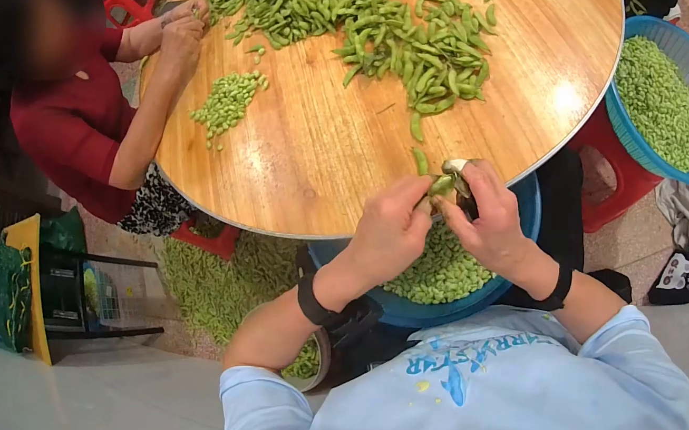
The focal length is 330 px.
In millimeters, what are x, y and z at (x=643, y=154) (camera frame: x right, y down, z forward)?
(573, -91, 419)

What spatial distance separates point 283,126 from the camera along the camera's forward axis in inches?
19.11

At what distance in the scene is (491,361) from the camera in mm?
264

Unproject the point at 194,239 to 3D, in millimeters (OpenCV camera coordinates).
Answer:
(-698, 135, 1393)

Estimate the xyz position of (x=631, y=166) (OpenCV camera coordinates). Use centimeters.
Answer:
(67.7, -8.6, 54.1)

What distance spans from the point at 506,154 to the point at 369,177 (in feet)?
0.60

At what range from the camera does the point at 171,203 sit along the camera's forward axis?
812 millimetres

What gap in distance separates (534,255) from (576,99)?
0.770 feet

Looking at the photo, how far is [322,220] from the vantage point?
1.441 feet

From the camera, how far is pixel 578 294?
28.7cm

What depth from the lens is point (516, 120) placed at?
1.216 ft

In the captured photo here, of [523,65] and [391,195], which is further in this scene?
[523,65]

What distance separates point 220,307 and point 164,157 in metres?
0.91

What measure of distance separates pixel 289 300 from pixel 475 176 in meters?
0.23

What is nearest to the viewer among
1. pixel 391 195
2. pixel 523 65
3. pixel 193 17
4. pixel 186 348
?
pixel 391 195

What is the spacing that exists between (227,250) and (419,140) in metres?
1.12

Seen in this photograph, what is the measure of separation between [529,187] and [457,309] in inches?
9.52

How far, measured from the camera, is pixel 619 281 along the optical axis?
2.649 ft

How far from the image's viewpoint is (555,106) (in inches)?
13.85

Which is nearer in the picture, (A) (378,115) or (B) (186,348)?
(A) (378,115)

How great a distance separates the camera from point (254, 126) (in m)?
0.50

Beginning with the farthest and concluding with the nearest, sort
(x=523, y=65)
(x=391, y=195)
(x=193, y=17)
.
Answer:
(x=193, y=17) > (x=523, y=65) > (x=391, y=195)
